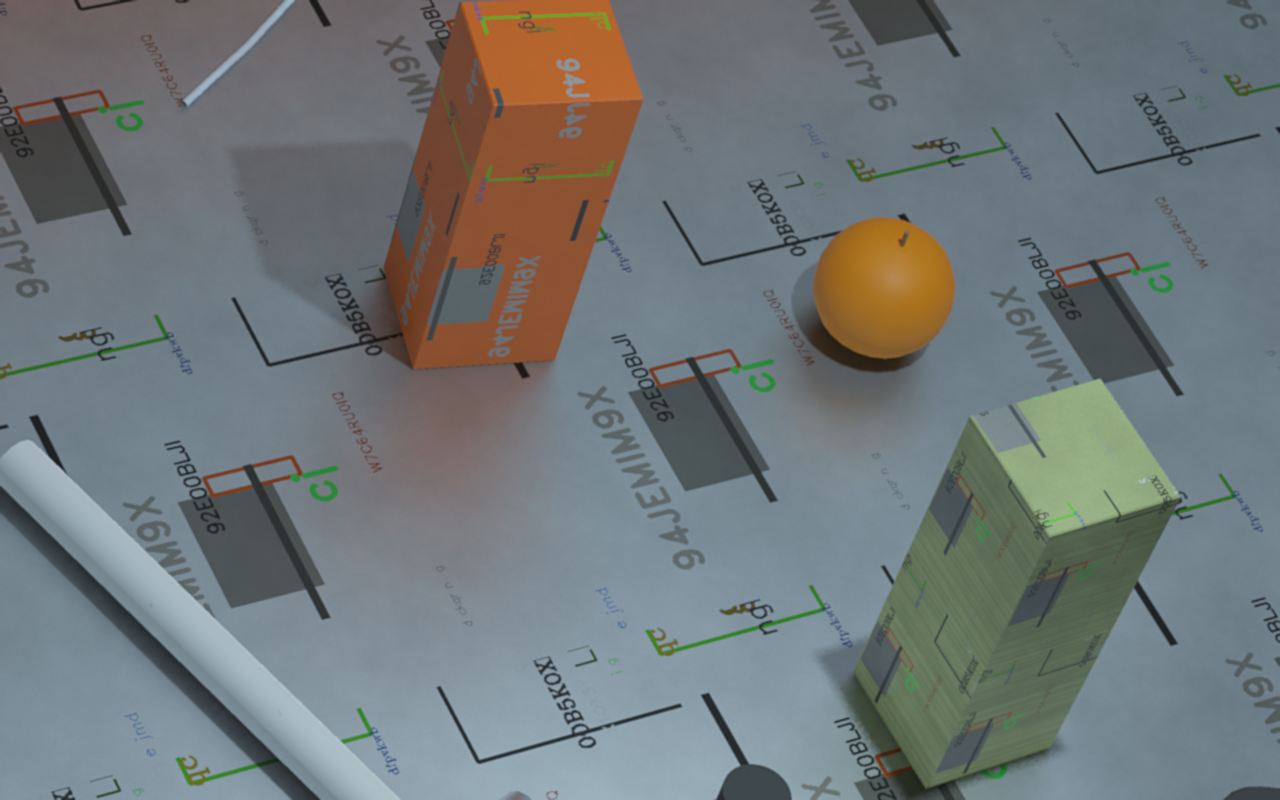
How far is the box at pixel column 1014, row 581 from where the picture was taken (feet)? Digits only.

6.6

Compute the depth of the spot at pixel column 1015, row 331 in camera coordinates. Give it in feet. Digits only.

7.6

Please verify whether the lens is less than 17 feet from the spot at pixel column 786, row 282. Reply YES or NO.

YES

